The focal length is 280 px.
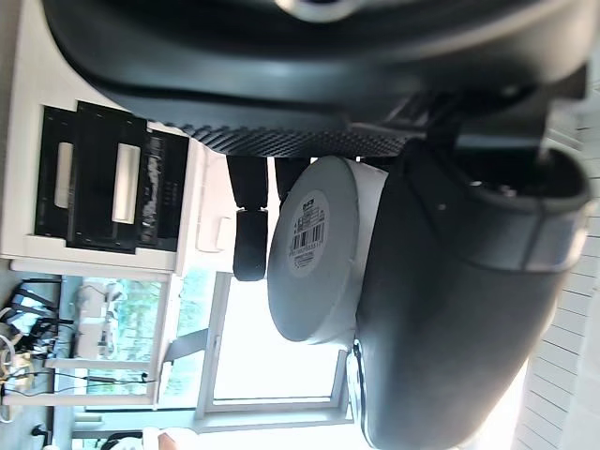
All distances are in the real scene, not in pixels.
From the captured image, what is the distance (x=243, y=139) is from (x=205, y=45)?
0.042 meters

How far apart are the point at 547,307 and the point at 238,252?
0.122m

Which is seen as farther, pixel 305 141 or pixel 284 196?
pixel 284 196

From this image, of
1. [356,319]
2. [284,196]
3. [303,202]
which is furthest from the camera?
[284,196]

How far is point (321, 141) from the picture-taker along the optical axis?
0.083 meters

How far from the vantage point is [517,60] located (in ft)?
0.138

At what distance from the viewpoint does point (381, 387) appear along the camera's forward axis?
0.062 meters

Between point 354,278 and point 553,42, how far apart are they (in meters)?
0.055

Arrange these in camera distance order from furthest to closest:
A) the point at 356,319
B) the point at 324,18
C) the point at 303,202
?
1. the point at 303,202
2. the point at 356,319
3. the point at 324,18

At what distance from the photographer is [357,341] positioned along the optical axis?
71mm

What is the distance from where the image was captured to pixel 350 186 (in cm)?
7.8

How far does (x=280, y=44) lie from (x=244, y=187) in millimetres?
100

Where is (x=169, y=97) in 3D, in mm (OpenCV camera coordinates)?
(-26, -25, 49)

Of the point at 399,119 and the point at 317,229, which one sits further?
the point at 317,229

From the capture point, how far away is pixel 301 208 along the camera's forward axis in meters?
0.103

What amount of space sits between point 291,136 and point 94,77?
4.3 cm

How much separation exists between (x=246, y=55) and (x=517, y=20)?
38 millimetres

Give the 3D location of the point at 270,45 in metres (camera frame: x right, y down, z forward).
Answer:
(-0.007, -0.028, 0.041)

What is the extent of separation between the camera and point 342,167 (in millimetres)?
84

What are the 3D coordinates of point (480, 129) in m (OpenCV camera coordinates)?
(0.028, -0.019, 0.048)

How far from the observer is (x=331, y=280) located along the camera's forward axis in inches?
2.97

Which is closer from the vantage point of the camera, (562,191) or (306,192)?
(562,191)

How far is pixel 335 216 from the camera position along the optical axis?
81 millimetres
